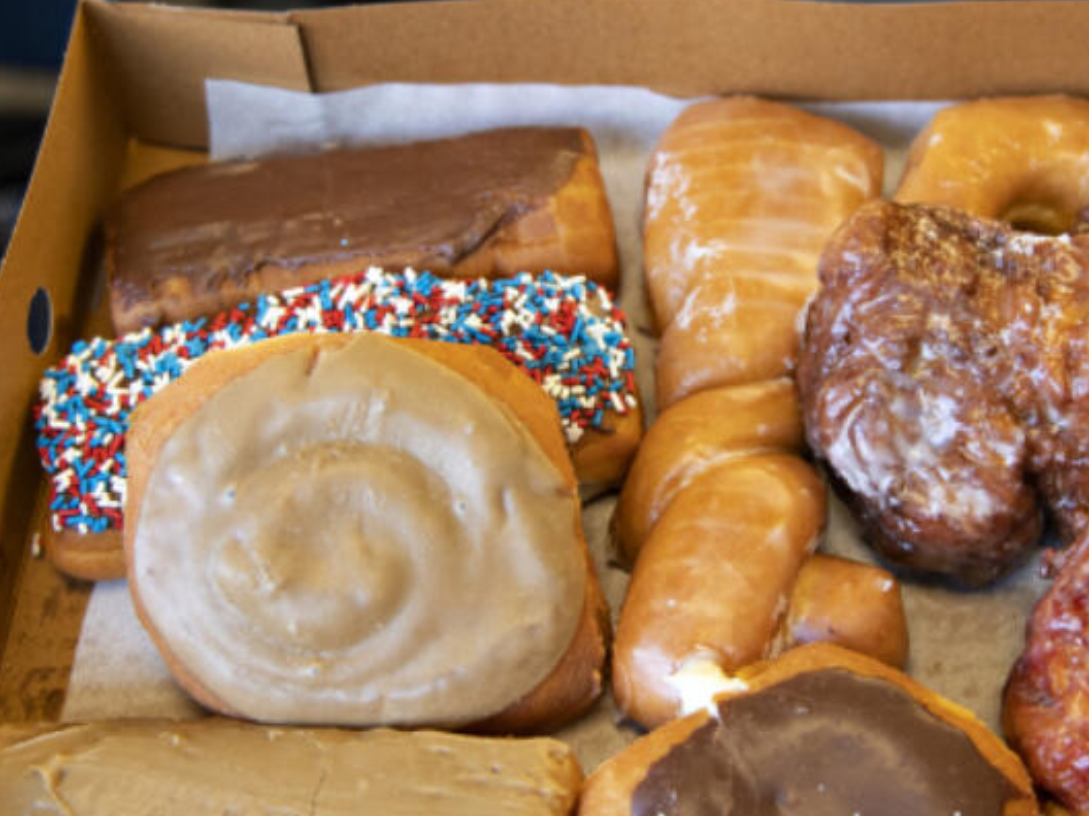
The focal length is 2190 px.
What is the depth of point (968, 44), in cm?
54.6
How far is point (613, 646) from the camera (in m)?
0.461
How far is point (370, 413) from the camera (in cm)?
43.8
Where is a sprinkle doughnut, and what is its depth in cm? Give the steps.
Position in the image: (370, 299)
Edges: (38, 431), (623, 324)
Apparent size = √((623 − 38)² + (431 − 324)²) = 595 px
Actual size ≈ 13.6 cm
Depth = focal length × actual size / apparent size = 2190 × 13.6 / 595 = 50.1 cm
